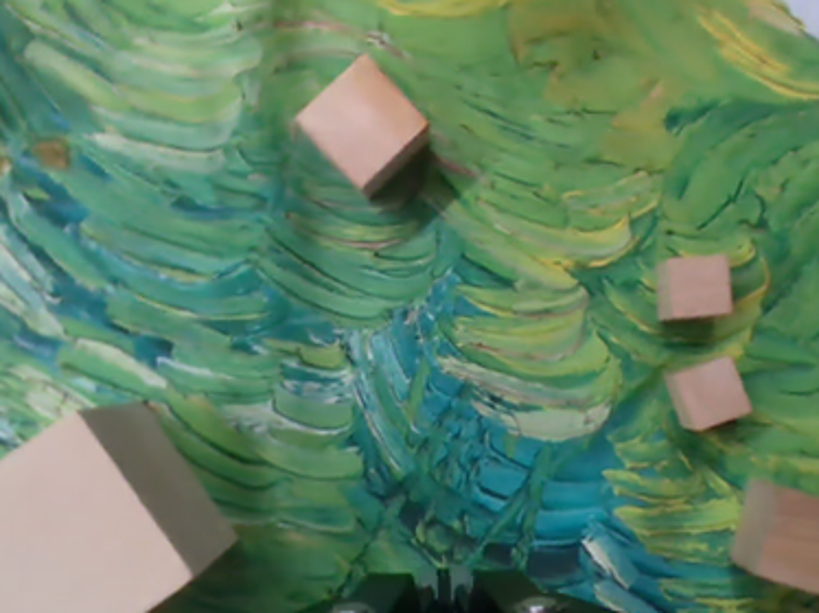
Prompt: If the smaller block @ column 706, row 386 is dragged toward the small cube @ column 364, row 125, which side of the smaller block @ column 706, row 386 trails, left or right?
Response: right

Prompt: If y increases upward from the bottom of the image, is the y of the small cube @ column 364, row 125 minus the y of the smaller block @ column 706, row 386 negative or positive?
Response: positive

Prompt: Going from the top of the image toward the bottom, which do you get to later: the small cube @ column 364, row 125 or the smaller block @ column 706, row 386?
Response: the smaller block

Prompt: For the part of the green swirl-painted cloth @ column 77, row 241 to be kept by the crop, which half of the frame should be trimmed off, right or left?
Response: right

Prompt: Suppose the smaller block @ column 706, row 386 stays put and the small cube @ column 364, row 125 gets nudged toward it. Seen from the camera, does the small cube @ column 364, row 125 slide left or right?
Response: right

